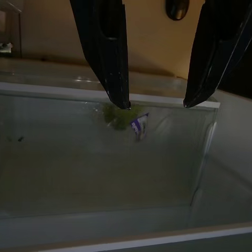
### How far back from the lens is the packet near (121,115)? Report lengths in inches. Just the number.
21.7

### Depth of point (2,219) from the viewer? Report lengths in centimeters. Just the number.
41.5

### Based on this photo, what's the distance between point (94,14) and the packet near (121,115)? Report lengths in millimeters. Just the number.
488

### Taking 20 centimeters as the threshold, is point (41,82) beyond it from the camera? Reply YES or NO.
YES

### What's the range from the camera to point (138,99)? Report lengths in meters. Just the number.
0.391

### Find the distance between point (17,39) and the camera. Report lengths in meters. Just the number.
0.597

